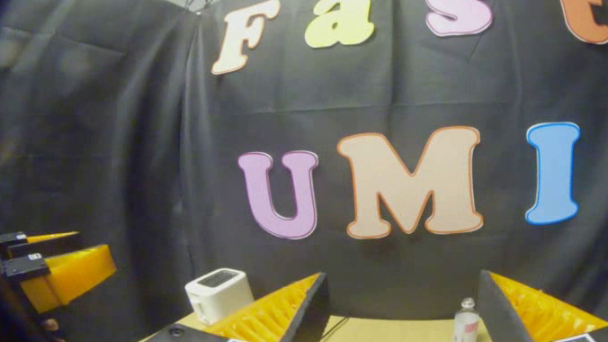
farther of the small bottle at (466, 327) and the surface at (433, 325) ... surface at (433, 325)
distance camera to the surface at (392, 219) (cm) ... 73.8
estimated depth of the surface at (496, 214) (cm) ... 61.8
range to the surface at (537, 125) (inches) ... 21.7
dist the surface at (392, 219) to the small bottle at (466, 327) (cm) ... 37.8
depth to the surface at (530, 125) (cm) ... 56.0
